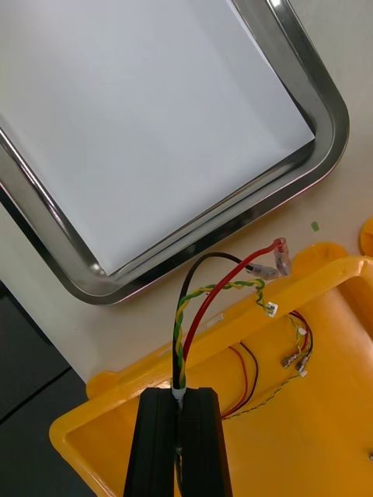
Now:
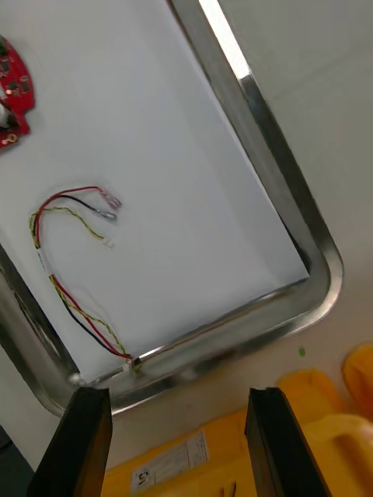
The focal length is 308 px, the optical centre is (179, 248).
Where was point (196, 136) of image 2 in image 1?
[187, 4]
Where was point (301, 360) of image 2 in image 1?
[315, 235]
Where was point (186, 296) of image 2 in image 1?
[192, 177]
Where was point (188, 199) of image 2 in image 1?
[185, 74]
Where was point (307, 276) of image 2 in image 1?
[312, 138]
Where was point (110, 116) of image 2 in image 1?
out of view
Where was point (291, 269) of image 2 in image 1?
[296, 134]
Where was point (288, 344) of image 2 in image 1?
[300, 219]
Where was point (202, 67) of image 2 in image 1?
out of view
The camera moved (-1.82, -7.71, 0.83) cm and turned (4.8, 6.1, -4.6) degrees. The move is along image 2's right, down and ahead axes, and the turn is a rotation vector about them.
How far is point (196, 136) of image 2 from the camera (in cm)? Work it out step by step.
In image 1: (187, 4)
Lens distortion: too large to triangulate
Depth ≈ 23.0 cm
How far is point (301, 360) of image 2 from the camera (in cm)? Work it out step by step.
In image 1: (315, 235)
Lens distortion: small
Without the rotation = (315, 235) rotated by (-4.8, -6.1, 4.6) degrees = (277, 270)
Disparity in y = 270 - 360 = -90 px
Pixels from centre = 270 - 248 = 22 px
Depth = (focal length * move down - pixels from centre * move ahead) / disparity = (308 * (-7.71) - 22 * 0.83) / (-90) = (-2374.68 - 18.26) / (-90) = -2392.94 / (-90) = 26.6 cm
